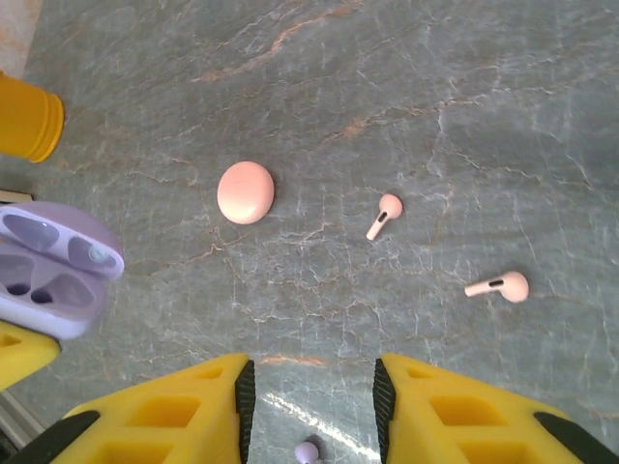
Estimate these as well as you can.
The distance from the camera to the closed round pink case located at column 246, row 191 comes out to 288 millimeters.
The distance from the camera to the surface at column 16, row 171 comes out to 510 millimeters.
The distance from the camera to the surface at column 72, row 177 comes out to 443 millimeters.
The distance from the camera to the surface at column 296, row 16 comes out to 314 millimeters.
